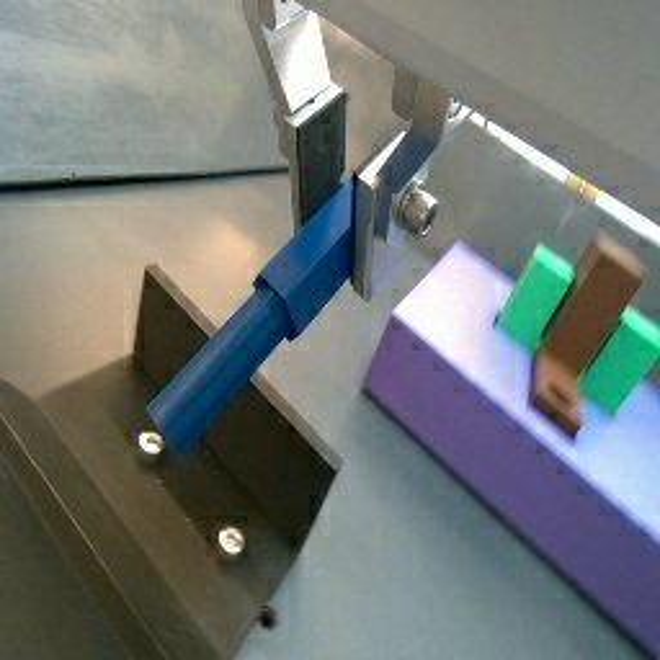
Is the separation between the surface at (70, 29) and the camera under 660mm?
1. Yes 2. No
1
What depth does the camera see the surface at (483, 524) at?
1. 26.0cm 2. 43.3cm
1
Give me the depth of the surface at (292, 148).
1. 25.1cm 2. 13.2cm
2
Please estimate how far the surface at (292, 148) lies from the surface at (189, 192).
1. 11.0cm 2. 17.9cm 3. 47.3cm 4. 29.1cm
4
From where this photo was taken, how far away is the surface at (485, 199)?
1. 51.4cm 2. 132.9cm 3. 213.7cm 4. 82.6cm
1
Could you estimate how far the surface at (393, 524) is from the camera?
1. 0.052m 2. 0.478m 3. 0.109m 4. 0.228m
4
